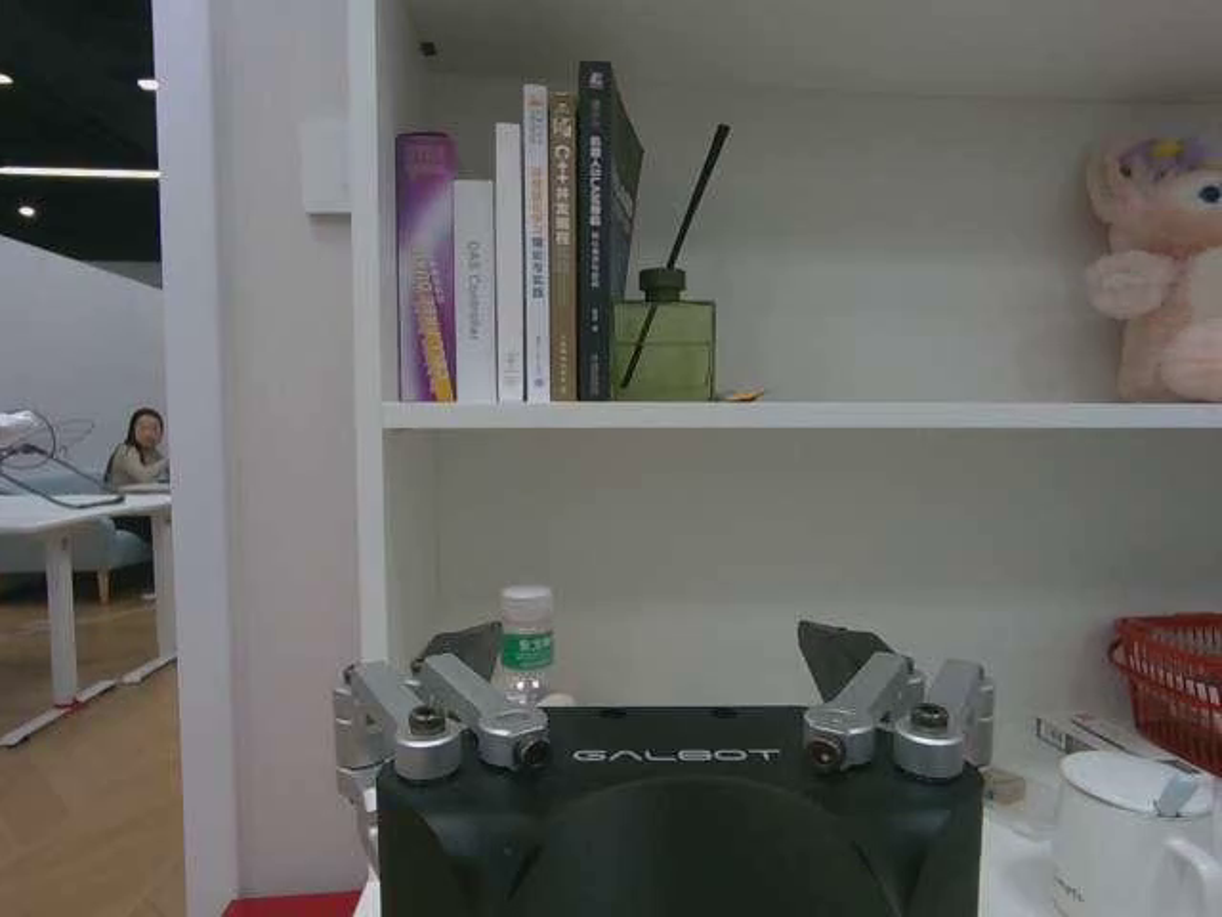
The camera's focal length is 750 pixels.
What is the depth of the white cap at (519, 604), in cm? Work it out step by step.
Actual span: about 3.7 cm
Opposite edges: (501, 604), (550, 604)
Span in the image = 550 - 501 = 49 px
Distance from the camera = focal length * actual span / span in the image = 750 * 3.7 / 49 = 56.6 cm
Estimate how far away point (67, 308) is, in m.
4.364
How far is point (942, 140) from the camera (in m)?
0.781
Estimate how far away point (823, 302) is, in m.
0.786
